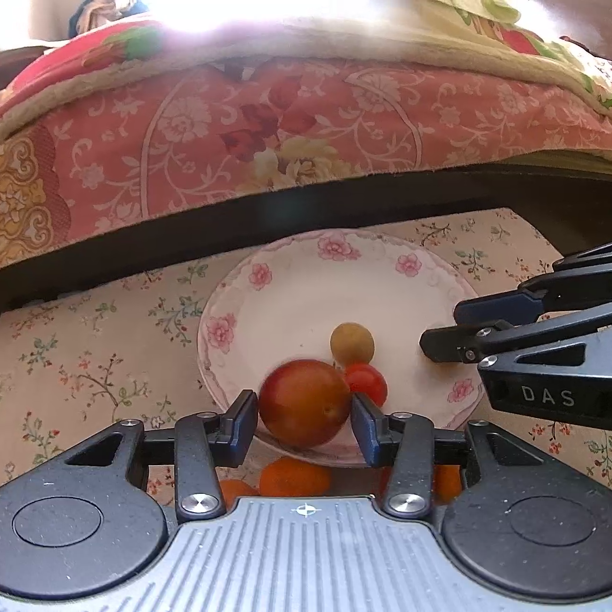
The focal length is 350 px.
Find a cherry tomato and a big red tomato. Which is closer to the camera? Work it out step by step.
Cherry tomato: pixel (362, 379), depth ≈ 18.4 cm
Big red tomato: pixel (305, 398), depth ≈ 13.6 cm
Depths: 13.6 < 18.4
Closer: big red tomato
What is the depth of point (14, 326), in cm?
25.2
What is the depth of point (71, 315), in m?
0.262
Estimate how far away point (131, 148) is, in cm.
23.6
